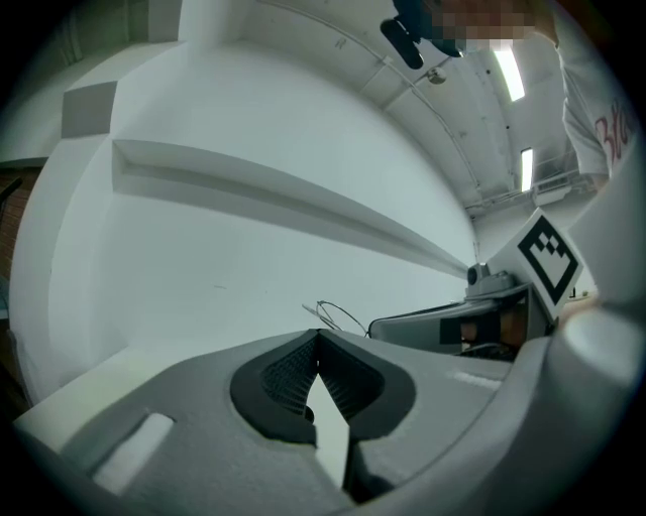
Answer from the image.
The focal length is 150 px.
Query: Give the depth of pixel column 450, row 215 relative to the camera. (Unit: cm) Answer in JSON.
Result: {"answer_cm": 169.6}
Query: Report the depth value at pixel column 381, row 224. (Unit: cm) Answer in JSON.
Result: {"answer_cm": 88.7}
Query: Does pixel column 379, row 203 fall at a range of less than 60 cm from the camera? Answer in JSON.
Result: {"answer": false}
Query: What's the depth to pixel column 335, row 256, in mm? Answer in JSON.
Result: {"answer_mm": 768}
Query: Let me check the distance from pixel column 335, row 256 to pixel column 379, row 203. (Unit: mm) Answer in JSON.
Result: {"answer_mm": 382}
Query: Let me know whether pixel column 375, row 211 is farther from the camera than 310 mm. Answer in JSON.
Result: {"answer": true}
